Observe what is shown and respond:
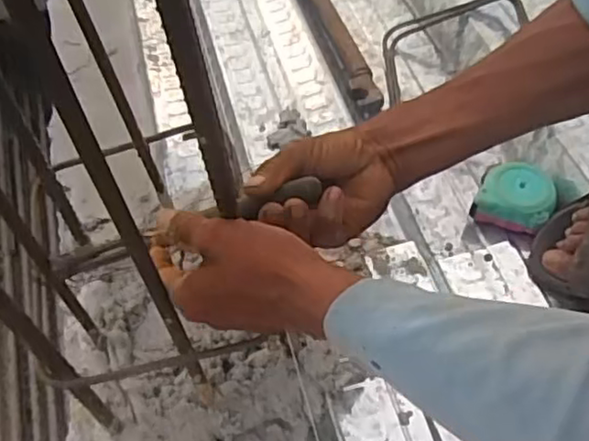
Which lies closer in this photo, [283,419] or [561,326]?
[561,326]

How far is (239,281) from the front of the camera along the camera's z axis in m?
0.38

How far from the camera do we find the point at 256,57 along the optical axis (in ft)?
2.82

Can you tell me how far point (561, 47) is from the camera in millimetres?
407

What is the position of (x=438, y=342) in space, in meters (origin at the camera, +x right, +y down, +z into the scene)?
(0.073, 0.062, 0.331)

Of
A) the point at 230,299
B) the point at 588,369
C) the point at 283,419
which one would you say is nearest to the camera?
the point at 588,369

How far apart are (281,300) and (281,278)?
0.49 inches

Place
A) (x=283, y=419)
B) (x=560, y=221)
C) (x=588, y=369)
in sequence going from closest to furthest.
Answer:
1. (x=588, y=369)
2. (x=283, y=419)
3. (x=560, y=221)

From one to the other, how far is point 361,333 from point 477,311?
62 millimetres

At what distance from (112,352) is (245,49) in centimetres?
44.3

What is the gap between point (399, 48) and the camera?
35.70 inches

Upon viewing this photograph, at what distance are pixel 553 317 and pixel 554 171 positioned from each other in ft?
1.37

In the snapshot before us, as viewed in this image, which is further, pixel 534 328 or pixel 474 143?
pixel 474 143

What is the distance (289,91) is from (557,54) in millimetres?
447

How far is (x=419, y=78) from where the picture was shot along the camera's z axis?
0.88m

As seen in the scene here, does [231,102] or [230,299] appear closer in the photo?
[230,299]

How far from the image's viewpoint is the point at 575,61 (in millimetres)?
407

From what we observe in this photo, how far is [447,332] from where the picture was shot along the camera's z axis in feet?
1.09

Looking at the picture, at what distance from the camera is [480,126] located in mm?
448

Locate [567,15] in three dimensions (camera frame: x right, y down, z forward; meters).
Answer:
(0.174, -0.131, 0.410)

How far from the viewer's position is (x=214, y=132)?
33.8 centimetres

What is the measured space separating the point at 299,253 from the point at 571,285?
0.39 m

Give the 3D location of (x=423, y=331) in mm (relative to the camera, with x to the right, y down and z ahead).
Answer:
(67, 57, 335)
